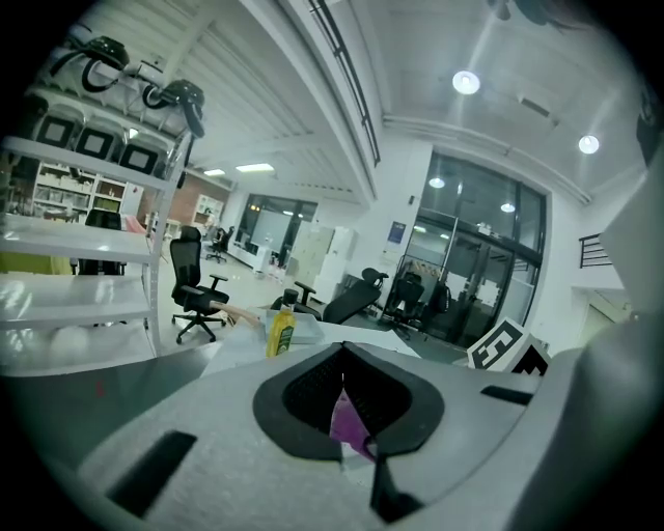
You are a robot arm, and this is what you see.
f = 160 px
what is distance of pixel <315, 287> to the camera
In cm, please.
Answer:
328.4 centimetres.
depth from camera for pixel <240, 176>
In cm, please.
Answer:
414.0 centimetres.
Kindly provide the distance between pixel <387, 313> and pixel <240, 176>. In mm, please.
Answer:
5792 millimetres.
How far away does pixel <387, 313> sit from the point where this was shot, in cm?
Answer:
317.4 centimetres.
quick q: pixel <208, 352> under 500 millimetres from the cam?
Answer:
No.
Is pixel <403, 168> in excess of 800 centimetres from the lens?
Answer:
No.
